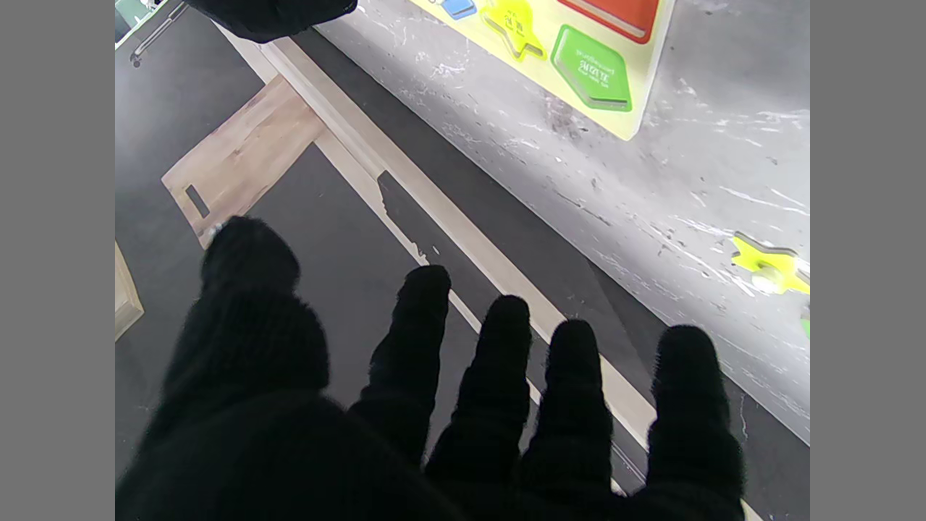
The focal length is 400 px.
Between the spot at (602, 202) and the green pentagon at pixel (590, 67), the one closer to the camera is the green pentagon at pixel (590, 67).
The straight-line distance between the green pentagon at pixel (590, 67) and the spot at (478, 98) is 5.4 in.
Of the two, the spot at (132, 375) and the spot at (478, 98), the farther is the spot at (132, 375).
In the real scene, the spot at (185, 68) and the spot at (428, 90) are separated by 22.5 in, point to point.
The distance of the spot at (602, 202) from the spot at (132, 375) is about 25.6 in.
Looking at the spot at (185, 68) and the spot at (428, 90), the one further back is the spot at (185, 68).
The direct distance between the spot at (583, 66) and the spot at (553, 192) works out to 6.2 in.
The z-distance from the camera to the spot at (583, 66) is 7.4 in.
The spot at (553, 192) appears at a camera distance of 13.4 in.
